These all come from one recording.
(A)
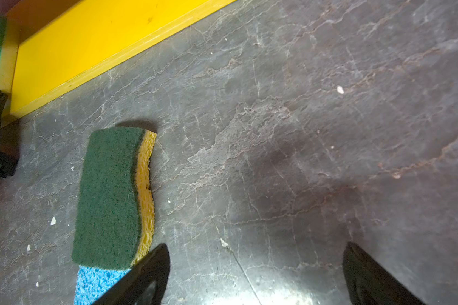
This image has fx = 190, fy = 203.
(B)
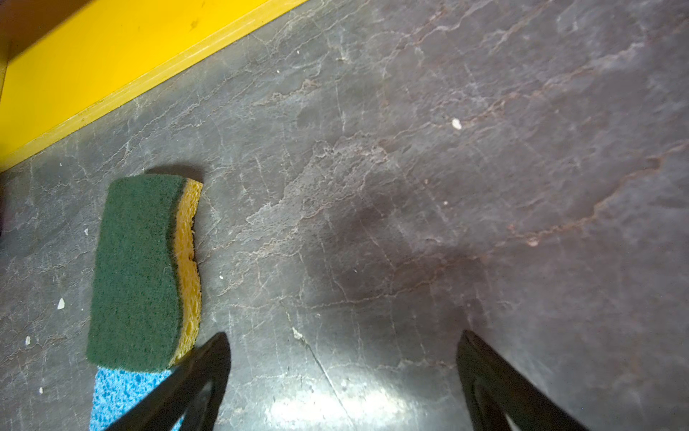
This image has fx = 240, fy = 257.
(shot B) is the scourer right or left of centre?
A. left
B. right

A

